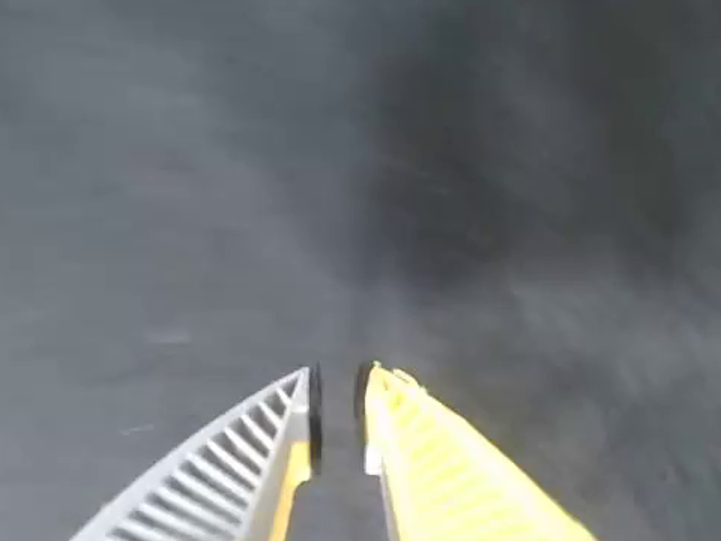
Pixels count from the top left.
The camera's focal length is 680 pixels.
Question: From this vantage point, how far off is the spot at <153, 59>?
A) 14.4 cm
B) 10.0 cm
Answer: A) 14.4 cm

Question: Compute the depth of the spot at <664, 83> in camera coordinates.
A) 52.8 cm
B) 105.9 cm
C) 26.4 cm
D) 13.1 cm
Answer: D) 13.1 cm

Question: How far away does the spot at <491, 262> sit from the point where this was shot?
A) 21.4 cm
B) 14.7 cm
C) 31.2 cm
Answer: B) 14.7 cm

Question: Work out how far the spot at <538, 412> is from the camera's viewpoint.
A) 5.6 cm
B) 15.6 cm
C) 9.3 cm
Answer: B) 15.6 cm

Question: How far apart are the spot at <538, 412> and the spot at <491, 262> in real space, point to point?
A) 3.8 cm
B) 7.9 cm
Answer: A) 3.8 cm

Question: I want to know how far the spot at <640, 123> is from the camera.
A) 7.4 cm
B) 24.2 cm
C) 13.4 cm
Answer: C) 13.4 cm

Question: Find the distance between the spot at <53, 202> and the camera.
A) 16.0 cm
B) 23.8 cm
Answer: A) 16.0 cm

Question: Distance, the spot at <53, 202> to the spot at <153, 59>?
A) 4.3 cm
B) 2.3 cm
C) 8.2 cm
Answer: A) 4.3 cm

